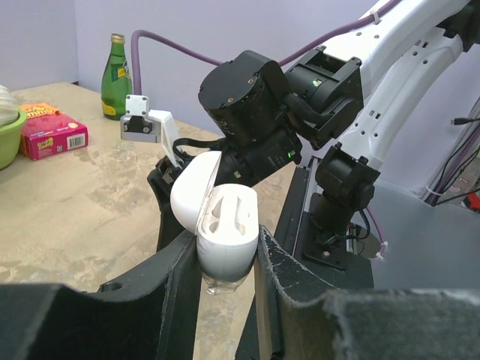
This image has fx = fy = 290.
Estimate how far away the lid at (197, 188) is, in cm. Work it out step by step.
True span ~ 1.4 cm
Endpoints: (176, 180), (210, 193)
Span in the image = sqrt((210 - 176)**2 + (193 - 180)**2) = 36 px
Distance from the camera = focal length * true span / span in the image = 290 * 1.4 / 36 = 11.3 cm
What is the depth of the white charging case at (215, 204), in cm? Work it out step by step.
True span ~ 5.5 cm
Endpoints: (193, 159), (249, 271)
Span in the image = sqrt((249 - 193)**2 + (271 - 159)**2) = 125 px
Distance from the camera = focal length * true span / span in the image = 290 * 5.5 / 125 = 12.8 cm
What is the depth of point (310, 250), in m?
0.46
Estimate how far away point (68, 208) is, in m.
0.42
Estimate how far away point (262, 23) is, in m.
0.66
